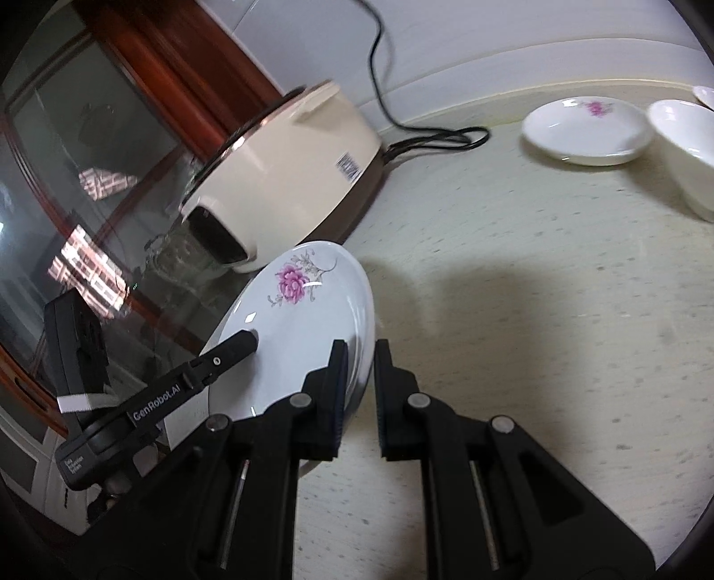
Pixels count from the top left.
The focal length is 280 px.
[INFO] the point at x=564, y=118 depth estimate (centimeters): 20
[INFO] pixel of the speckled countertop: x=536, y=312
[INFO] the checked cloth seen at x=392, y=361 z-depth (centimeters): Checked cloth not visible
